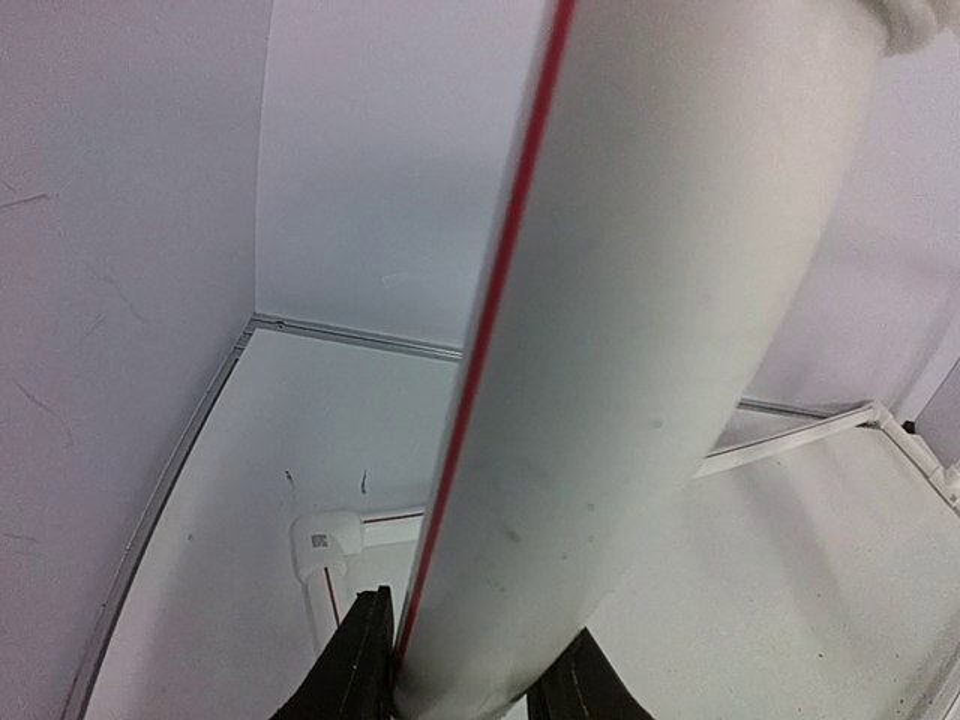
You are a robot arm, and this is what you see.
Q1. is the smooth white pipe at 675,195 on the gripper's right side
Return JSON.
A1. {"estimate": true}

